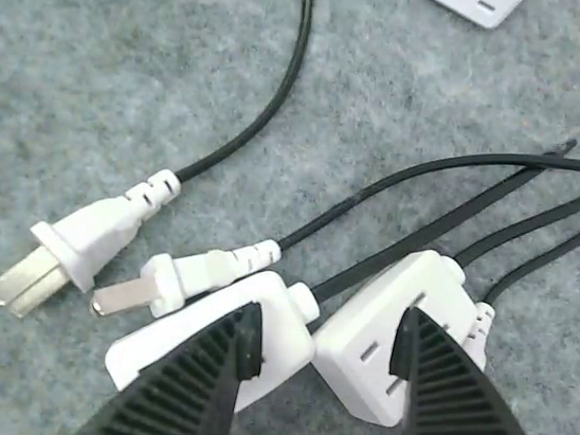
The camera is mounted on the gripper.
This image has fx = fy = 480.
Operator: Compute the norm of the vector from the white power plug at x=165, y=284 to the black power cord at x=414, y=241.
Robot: about 3 inches
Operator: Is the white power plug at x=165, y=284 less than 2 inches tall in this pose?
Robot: yes
